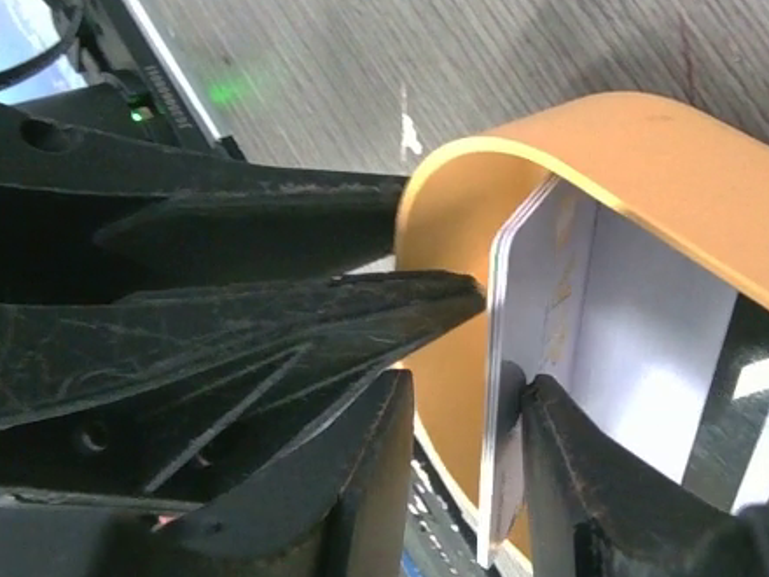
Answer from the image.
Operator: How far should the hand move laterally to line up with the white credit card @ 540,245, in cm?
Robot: Right 1.4 centimeters
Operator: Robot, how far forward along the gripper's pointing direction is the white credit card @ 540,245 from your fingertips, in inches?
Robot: 0.5 inches
